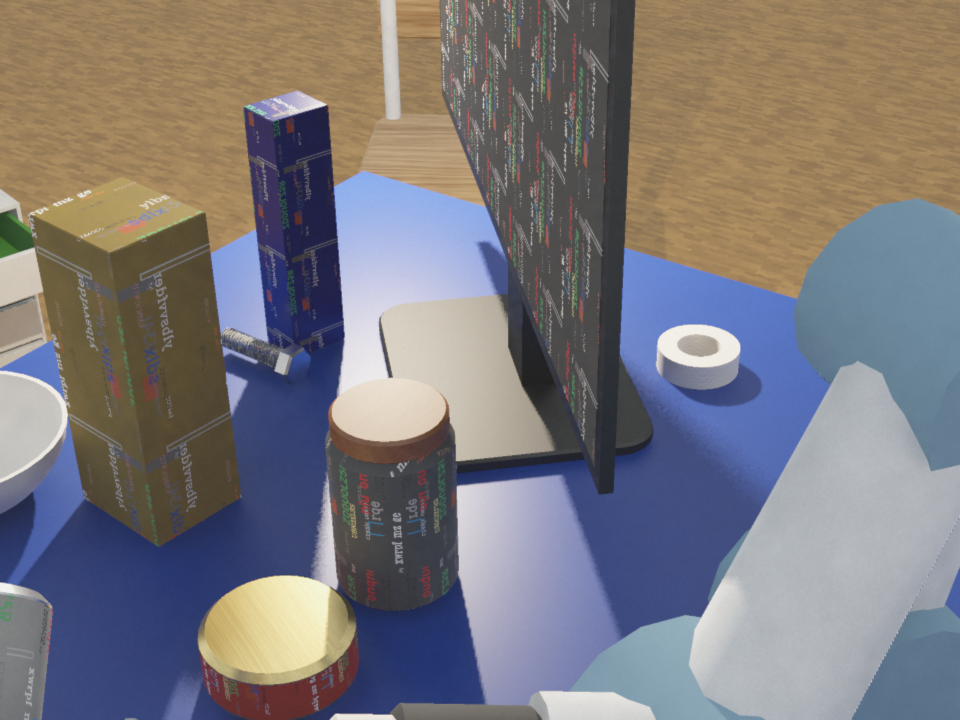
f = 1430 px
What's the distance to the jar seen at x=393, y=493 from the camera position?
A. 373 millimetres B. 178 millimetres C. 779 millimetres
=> C
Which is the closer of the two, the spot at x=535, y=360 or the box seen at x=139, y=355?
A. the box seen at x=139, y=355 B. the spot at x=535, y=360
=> A
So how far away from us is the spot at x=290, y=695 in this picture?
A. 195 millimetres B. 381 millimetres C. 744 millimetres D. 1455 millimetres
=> C
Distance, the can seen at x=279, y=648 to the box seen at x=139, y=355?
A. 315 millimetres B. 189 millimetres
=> B
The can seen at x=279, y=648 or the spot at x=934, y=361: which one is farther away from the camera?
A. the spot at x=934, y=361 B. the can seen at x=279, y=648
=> B
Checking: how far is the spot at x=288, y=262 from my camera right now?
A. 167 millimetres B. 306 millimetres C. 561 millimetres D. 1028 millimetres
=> D
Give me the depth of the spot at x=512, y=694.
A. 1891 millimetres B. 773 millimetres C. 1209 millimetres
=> B
